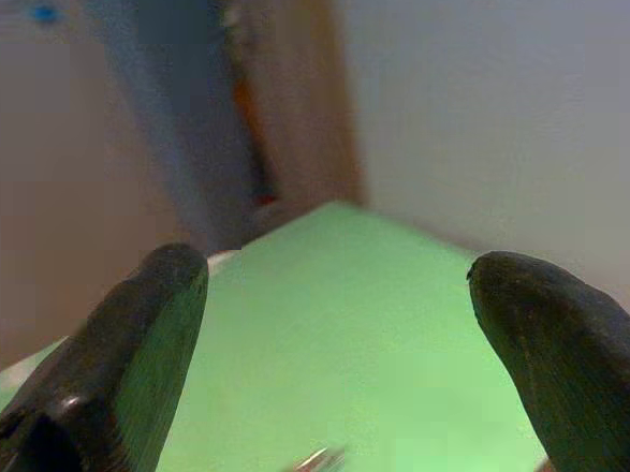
<question>Depth of point (296, 237) from the viewer? In cm, please. Just the number.</question>
<answer>71.0</answer>
<question>is point (233, 445) nearer to camera compared to point (627, 427)</question>
<answer>no</answer>
<question>In three-dimensional space, how far apart are point (233, 445) and point (544, 84)? In cm, please. Just the number.</question>
<answer>46.9</answer>
<question>Based on this photo, what's the distance between point (346, 347) and point (627, 427)? In cm, please. Just the number.</question>
<answer>40.6</answer>
<question>Could you estimate how far point (623, 353) is from the camera? In cm, please. Just the number.</question>
<answer>6.1</answer>
<question>How far off is point (296, 237) from point (193, 278)? In cm, please. Just the number.</question>
<answer>62.0</answer>
<question>Determine whether point (193, 278) is positioned farther from the camera than point (346, 347).</question>
<answer>no</answer>
